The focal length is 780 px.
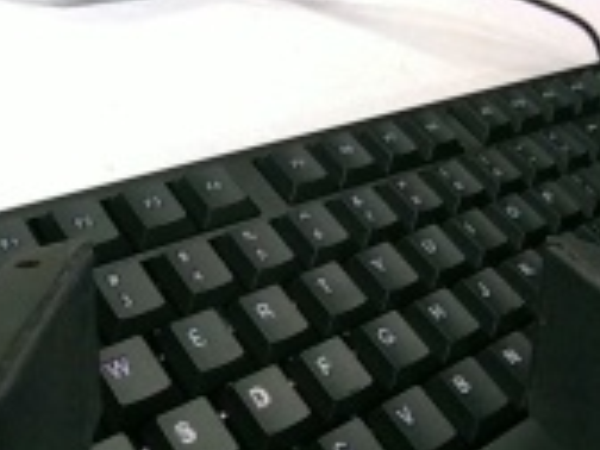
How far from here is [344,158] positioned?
0.754 feet

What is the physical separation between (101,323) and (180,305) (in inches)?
0.75

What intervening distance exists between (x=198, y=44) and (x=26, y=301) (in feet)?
0.743

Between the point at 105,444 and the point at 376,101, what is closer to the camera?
the point at 105,444

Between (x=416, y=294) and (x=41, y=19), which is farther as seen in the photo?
(x=41, y=19)

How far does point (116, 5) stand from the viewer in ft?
0.986

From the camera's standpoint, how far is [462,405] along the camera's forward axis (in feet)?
0.592

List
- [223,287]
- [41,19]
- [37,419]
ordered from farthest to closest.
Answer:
[41,19], [223,287], [37,419]

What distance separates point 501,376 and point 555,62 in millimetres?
219

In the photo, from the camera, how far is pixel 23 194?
215mm

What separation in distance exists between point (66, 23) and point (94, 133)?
0.210ft

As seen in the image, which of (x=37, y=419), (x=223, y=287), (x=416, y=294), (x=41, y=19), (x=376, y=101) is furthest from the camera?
(x=376, y=101)

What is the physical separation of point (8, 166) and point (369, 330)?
0.116 m

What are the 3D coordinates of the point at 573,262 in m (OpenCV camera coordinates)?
(0.033, 0.005, 0.095)

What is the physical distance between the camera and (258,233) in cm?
19.8

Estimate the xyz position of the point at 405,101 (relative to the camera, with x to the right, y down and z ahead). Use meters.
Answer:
(0.041, -0.048, 0.308)

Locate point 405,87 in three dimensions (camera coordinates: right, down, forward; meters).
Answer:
(0.042, -0.055, 0.317)

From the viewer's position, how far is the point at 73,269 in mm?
95

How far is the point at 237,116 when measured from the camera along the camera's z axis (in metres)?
0.271

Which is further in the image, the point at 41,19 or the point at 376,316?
the point at 41,19

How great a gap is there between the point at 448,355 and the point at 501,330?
0.82 inches

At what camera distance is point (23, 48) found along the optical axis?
0.867 ft

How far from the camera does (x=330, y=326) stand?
0.187 m
